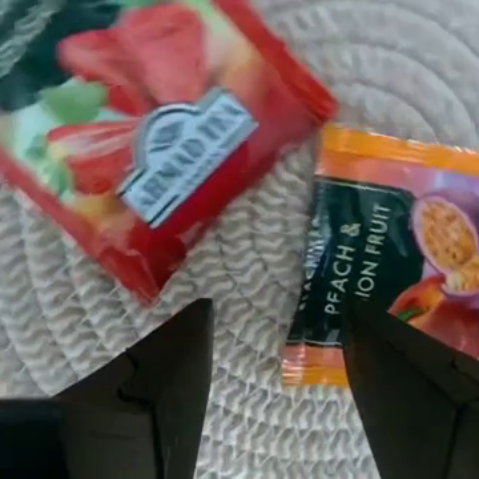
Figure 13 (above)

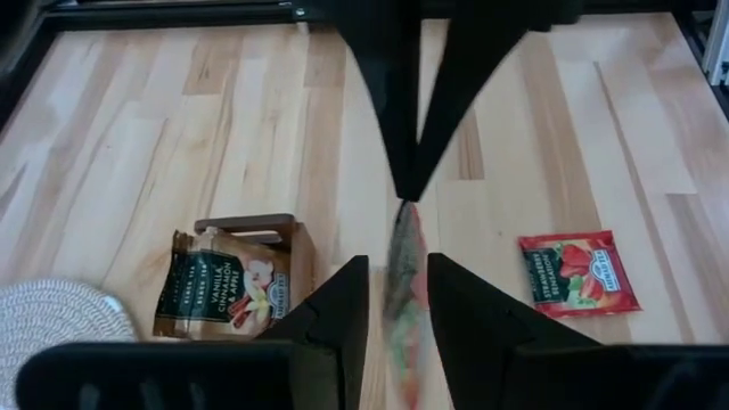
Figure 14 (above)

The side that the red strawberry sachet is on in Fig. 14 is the right.
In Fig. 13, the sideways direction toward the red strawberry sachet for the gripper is left.
